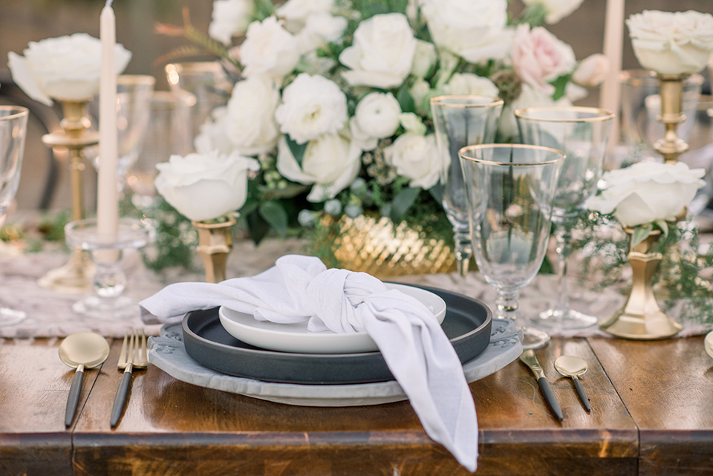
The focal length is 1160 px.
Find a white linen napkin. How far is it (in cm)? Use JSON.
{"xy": [350, 314], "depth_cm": 94.4}
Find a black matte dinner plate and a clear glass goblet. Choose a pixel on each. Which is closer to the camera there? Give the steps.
Black matte dinner plate: at (325, 366), depth: about 90.7 cm
Clear glass goblet: at (570, 185), depth: about 115.8 cm
Depths: 90.7 < 115.8
Closer: black matte dinner plate
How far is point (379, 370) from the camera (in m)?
0.92
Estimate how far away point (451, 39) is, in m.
1.26
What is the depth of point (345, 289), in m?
0.97
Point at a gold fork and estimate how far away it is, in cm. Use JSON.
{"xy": [128, 364], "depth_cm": 101.5}
